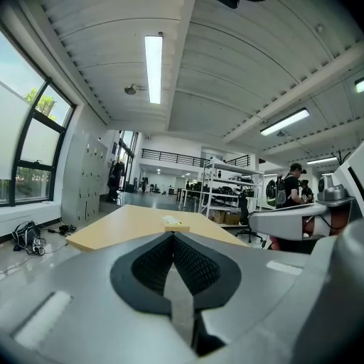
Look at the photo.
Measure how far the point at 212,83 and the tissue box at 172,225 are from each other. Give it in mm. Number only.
2105
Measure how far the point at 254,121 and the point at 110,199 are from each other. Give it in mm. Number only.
4445
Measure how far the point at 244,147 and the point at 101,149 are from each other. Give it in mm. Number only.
4346
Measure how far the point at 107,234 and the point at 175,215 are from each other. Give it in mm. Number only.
737
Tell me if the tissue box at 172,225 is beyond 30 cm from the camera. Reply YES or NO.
YES
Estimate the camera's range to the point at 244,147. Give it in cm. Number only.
350.3
